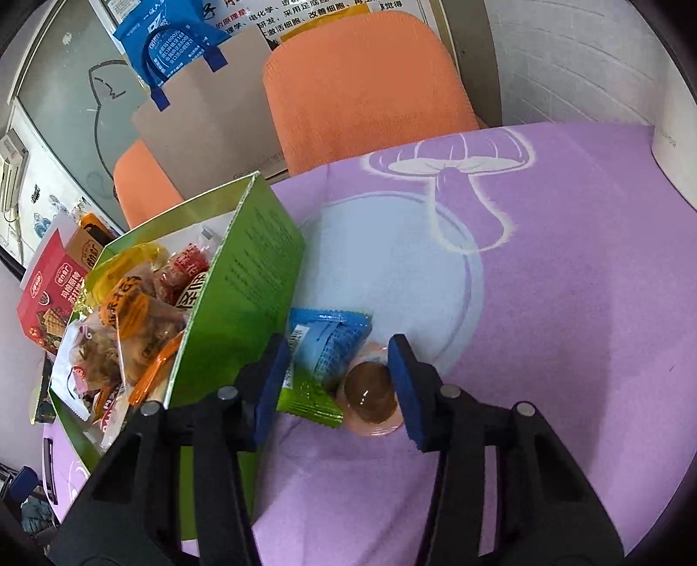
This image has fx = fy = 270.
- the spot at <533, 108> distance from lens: 18 inches.
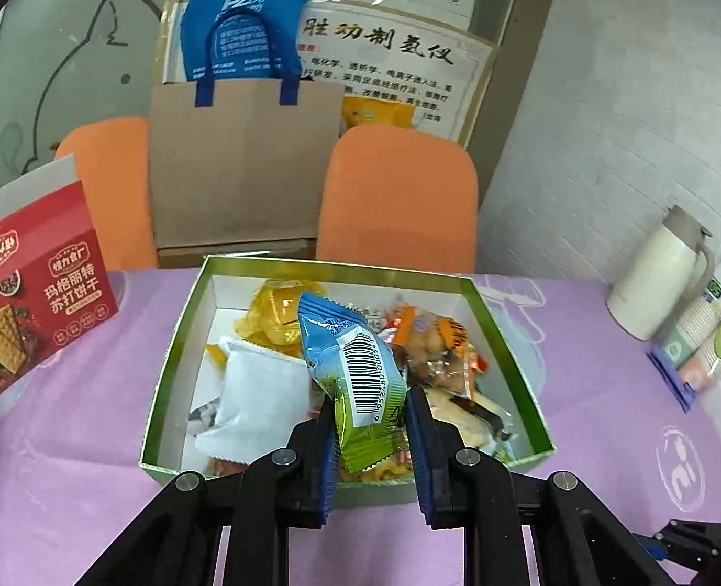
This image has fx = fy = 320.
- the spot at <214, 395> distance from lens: 10 inches.
